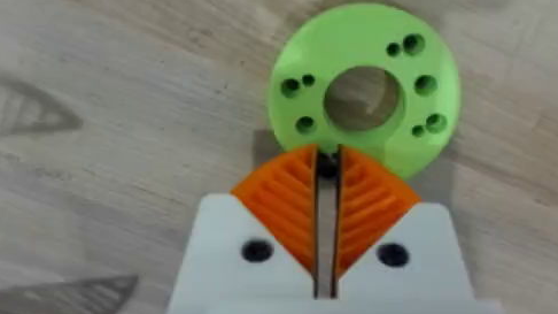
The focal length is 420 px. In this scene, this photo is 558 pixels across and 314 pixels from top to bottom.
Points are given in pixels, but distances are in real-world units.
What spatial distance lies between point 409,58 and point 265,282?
0.117m

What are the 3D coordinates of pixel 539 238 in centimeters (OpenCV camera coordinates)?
(15.7, 4.9, 24.2)

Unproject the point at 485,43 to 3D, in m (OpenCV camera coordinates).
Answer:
(0.105, -0.058, 0.203)

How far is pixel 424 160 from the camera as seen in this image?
0.654 ft

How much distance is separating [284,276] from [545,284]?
213mm

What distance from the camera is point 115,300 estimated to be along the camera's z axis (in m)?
0.280

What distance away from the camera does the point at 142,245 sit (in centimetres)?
26.1

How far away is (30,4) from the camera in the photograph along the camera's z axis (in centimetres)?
21.1

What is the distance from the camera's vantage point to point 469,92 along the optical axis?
0.213 metres

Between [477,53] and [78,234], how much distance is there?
246 mm

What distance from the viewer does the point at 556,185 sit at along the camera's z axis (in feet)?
0.751

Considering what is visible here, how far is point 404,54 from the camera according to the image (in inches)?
7.23

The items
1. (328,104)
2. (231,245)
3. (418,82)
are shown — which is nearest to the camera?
(231,245)

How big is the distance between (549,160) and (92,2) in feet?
0.833

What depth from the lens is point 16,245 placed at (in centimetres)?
26.7

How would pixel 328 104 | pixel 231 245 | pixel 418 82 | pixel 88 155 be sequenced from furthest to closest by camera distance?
pixel 88 155 → pixel 328 104 → pixel 418 82 → pixel 231 245

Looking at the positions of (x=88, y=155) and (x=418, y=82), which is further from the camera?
(x=88, y=155)

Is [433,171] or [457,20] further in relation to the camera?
[433,171]

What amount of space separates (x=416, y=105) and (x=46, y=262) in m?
0.237

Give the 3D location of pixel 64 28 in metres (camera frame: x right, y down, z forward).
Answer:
(-0.105, -0.064, 0.214)

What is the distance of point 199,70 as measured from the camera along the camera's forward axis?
0.218m

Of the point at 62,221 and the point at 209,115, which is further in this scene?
the point at 62,221

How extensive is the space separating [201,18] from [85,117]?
8.3cm
